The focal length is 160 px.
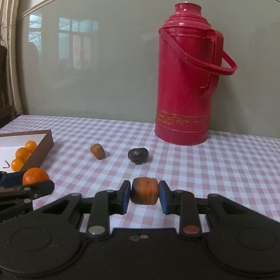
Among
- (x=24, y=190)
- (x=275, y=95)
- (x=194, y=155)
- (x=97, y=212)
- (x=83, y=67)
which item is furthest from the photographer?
(x=83, y=67)

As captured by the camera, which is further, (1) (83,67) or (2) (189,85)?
(1) (83,67)

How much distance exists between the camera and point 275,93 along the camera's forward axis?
0.378 meters

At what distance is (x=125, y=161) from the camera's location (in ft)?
1.092

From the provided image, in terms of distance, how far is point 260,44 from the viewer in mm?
328

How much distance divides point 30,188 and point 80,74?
20.10 inches

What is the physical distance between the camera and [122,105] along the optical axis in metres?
0.550

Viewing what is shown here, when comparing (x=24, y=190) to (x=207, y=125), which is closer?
(x=24, y=190)

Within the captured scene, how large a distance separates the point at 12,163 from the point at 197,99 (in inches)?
17.41

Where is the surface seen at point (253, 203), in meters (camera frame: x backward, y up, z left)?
(-0.211, -0.109, -0.195)

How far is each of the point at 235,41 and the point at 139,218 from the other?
0.525m

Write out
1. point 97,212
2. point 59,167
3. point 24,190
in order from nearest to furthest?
point 97,212 < point 24,190 < point 59,167

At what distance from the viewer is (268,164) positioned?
0.301 m

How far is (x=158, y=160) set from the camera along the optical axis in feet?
1.103

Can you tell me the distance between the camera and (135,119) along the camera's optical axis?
56.1 centimetres

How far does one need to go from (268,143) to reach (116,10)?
0.663m

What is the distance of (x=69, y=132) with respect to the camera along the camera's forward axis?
1.512 feet

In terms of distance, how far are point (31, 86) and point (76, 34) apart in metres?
0.345

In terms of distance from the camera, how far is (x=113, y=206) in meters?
0.093

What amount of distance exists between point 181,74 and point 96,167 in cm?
26.7

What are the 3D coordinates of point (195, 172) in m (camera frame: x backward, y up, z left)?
(-0.298, -0.062, -0.109)

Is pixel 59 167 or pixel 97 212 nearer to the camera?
pixel 97 212

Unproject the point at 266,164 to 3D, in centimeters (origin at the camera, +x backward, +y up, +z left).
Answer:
(-30.3, -5.8, -31.1)
